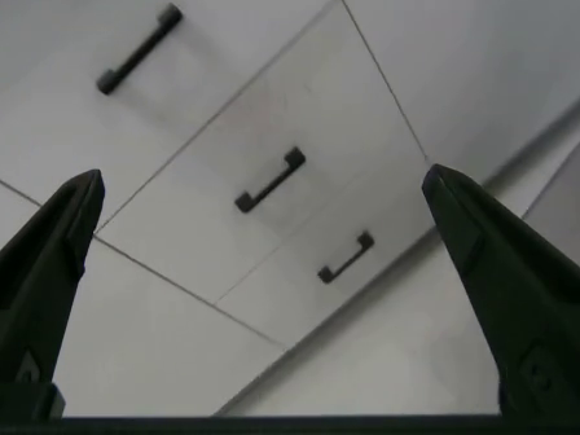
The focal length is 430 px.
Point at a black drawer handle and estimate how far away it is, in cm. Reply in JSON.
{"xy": [170, 16], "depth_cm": 36.9}
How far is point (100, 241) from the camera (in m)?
0.469
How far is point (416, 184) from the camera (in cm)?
59.6
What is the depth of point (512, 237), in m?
0.096
